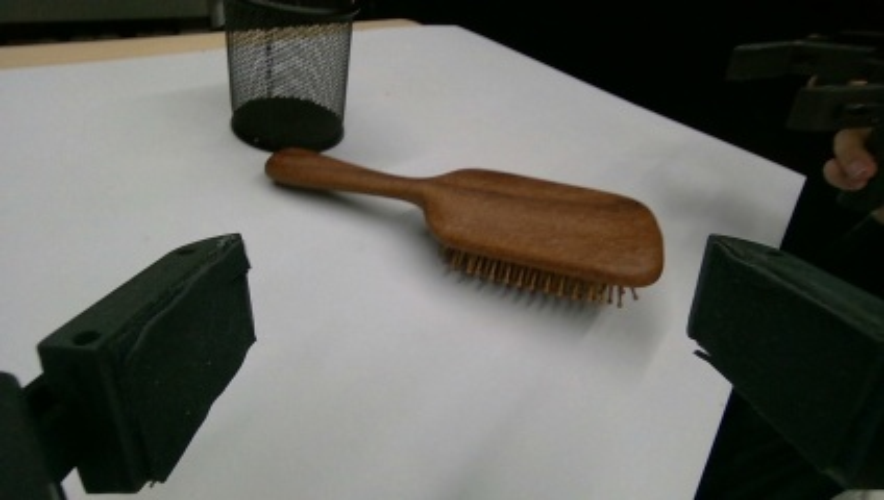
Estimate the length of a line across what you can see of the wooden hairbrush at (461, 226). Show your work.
Actual size: about 6.3 cm
Opposite edges: (454, 267), (473, 169)
Size in the image = sqrt((473 - 454)^2 + (267 - 169)^2) = 100 px
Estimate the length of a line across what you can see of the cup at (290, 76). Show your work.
Actual size: about 7.6 cm
Opposite edges: (230, 76), (347, 76)
Size in the image = 347 - 230 = 117 px
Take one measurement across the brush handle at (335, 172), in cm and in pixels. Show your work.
Actual size: about 10.0 cm
Opposite edges: (268, 163), (424, 186)
Size in the image = sqrt((424 - 268)^2 + (186 - 163)^2) = 158 px
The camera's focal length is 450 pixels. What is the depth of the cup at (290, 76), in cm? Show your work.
Distance = focal length * actual size / size in the image = 450 * 7.6 / 117 = 29.2 cm
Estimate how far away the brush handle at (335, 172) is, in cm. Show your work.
Distance = focal length * actual size / size in the image = 450 * 10.0 / 158 = 28.5 cm
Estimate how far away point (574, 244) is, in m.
0.238
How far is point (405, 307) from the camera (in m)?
0.237
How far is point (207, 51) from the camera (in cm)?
42.9
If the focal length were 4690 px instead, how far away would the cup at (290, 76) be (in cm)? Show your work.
Distance = focal length * actual size / size in the image = 4690 * 7.6 / 117 = 304.6 cm
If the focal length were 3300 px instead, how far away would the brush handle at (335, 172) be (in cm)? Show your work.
Distance = focal length * actual size / size in the image = 3300 * 10.0 / 158 = 208.9 cm
